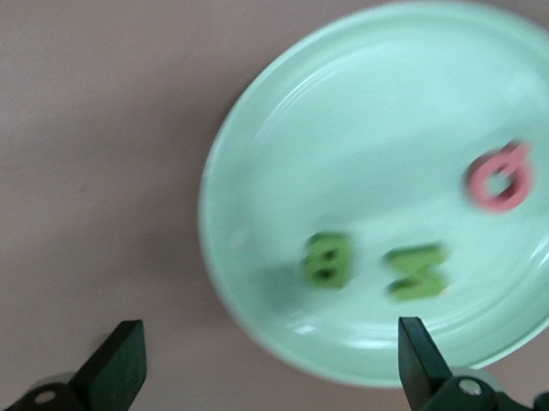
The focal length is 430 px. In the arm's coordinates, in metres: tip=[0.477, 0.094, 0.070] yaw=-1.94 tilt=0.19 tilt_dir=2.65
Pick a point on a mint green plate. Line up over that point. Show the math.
Mint green plate: at (355, 136)
Spot straight below the gripper: (281, 239)
Error right in the picture ≈ 0.039 m
Error up in the picture ≈ 0.057 m
Picture right, in the arm's axes = (cos(yaw), sin(yaw)) = (cos(-1.94), sin(-1.94)) = (-0.361, -0.933)
Picture up, in the arm's axes = (-sin(yaw), cos(yaw)) = (0.933, -0.361)
Move = error right × picture right + error up × picture up = 0.039 × (-0.361, -0.933) + 0.057 × (0.933, -0.361) = (0.039, -0.057) m
Goal = tip + move = (0.477, 0.094) + (0.039, -0.057) = (0.516, 0.037) m
Length of the move = √(0.039² + (-0.057)²) = 0.069 m
Lined up before moving (within 0.02 m)? 0.069 ≥ 0.02, so no
